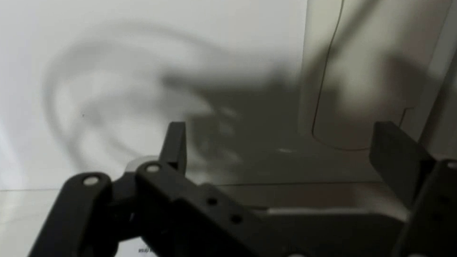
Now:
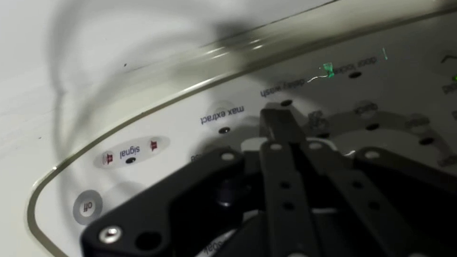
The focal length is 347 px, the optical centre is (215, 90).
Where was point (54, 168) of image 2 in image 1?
hidden
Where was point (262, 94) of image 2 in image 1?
hidden
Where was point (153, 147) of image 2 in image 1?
hidden
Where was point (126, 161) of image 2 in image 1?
hidden
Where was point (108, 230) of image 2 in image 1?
on the gripper
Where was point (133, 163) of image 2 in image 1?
hidden
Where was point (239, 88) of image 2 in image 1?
hidden
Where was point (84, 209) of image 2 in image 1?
out of view
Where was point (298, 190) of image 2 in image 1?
on the gripper
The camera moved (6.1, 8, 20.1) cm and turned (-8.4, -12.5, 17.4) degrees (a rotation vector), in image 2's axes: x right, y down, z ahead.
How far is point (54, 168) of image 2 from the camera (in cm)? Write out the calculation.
Same point in image 1: hidden, so can't triangulate
Depth ≈ 21.0 cm
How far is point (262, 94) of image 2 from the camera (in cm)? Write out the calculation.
Same point in image 1: hidden, so can't triangulate
Depth ≈ 19.1 cm
